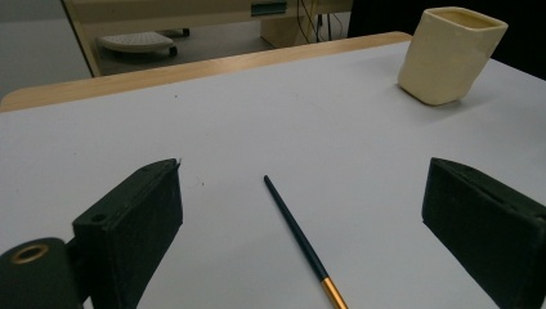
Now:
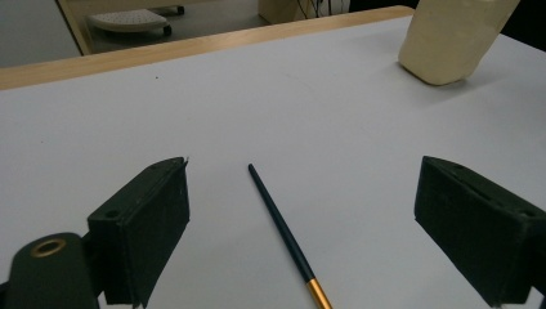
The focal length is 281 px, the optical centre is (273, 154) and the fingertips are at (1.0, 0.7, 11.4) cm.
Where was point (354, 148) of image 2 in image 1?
[361, 162]
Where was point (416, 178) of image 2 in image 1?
[424, 181]
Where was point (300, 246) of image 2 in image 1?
[314, 248]
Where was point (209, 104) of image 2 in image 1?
[224, 121]
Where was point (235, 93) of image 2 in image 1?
[247, 111]
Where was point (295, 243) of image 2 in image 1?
[310, 247]
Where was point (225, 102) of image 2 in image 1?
[239, 119]
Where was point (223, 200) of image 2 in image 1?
[241, 208]
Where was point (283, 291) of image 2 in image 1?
[300, 289]
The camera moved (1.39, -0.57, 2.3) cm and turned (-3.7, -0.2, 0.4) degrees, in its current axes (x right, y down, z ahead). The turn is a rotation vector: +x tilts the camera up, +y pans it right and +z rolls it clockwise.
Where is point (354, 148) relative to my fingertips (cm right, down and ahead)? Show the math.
In image 1: (361, 162)
Lens distortion: small
Without the rotation = (361, 162) rotated by (3.7, 0.2, -0.4) degrees = (362, 143)
Disparity in x = 362 - 354 = 8 px, too small to triangulate
Depth by eye ≈ 27.8 cm
Right of the camera = (x - centre x) · depth / focal length = (354 - 273) · 27.8 / 281 = 8.0 cm
Down from the camera = (y - centre y) · depth / focal length = (148 - 154) · 27.8 / 281 = -0.6 cm
From the fingertips = (right, down, depth) - fingertips = (8.0, -0.6, 27.8) - (1.0, 0.7, 11.4) = (7.0, -1.3, 16.4) cm
Would closing now pinch that exact spot? no
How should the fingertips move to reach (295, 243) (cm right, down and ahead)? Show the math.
In image 1: (310, 247)
Lens distortion: small
Without the rotation = (310, 247) rotated by (3.7, 0.2, -0.4) degrees = (311, 227)
Disparity in x = 311 - 295 = 16 px
Pixels from centre = 311 - 273 = 38 px
Depth = (focal length · move right - pixels from centre · move ahead) / disparity = (281 · 1.39 - 38 · 2.3) / 16 = (390.59 - 87.4) / 16 = 303.19 / 16 = 18.9 cm
Right of the camera = (x - centre x) · depth / focal length = (295 - 273) · 18.9 / 281 = 1.5 cm
Down from the camera = (y - centre y) · depth / focal length = (243 - 154) · 18.9 / 281 = 6.0 cm
From the fingertips = (right, down, depth) - fingertips = (1.5, 6.0, 18.9) - (1.0, 0.7, 11.4) = (0.5, 5.3, 7.5) cm
Would closing now pinch that exact spot? no
